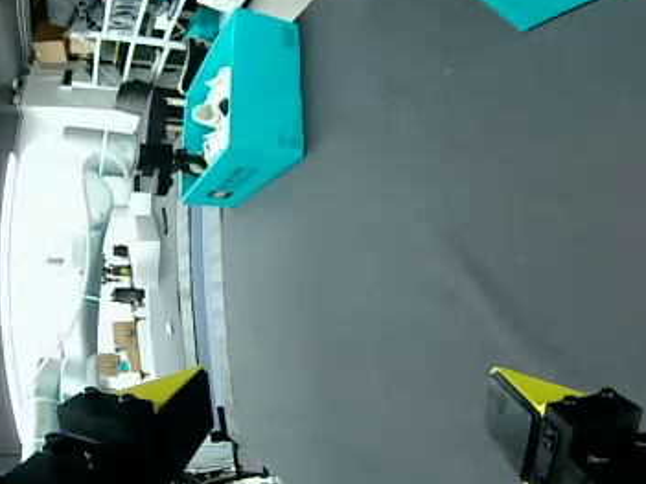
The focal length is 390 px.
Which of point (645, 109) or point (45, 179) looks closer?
point (645, 109)

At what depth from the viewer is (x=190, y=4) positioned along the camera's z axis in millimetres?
3377

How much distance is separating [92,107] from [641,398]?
18.174 ft

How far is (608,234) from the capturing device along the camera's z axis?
0.247 metres

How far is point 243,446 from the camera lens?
0.956 m

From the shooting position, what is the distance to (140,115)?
4324 millimetres

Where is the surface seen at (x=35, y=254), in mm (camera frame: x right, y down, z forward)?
(-3415, 171, 3657)

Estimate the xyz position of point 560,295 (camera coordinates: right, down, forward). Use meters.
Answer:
(0.202, 0.047, 0.284)

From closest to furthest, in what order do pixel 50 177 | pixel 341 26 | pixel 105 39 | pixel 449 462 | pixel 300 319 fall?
pixel 449 462 → pixel 341 26 → pixel 300 319 → pixel 105 39 → pixel 50 177

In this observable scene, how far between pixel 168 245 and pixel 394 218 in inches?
62.70

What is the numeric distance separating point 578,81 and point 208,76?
2.640 ft

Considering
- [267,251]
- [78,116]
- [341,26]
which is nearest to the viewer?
[341,26]

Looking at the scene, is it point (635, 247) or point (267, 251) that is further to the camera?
point (267, 251)

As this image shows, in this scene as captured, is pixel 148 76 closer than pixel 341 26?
No

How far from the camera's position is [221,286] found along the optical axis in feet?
3.415

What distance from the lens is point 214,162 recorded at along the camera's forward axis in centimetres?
64.5

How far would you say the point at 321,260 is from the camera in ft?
1.984

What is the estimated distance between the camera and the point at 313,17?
64.5cm

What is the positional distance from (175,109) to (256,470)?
328.4 centimetres

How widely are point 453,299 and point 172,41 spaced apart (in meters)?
4.411

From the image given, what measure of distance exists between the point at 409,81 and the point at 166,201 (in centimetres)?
172.4

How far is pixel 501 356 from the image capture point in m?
0.333

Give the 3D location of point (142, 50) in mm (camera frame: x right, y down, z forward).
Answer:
(-2290, -2349, 4016)
